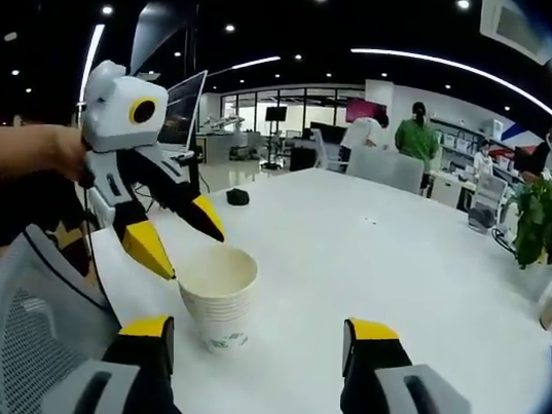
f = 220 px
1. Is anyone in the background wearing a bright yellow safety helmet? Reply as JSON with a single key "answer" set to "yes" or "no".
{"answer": "no"}
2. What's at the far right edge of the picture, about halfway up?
a green leafy plant
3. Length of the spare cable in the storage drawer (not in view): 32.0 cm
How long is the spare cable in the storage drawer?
32.0 cm
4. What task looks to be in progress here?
picking up or stacking paper cups
5. I'd like the distance from the camera to the white table located at (x=379, y=260). In inches, please. Reply in plain English.
The camera sees the white table located at (x=379, y=260) at a depth of 15.8 inches.
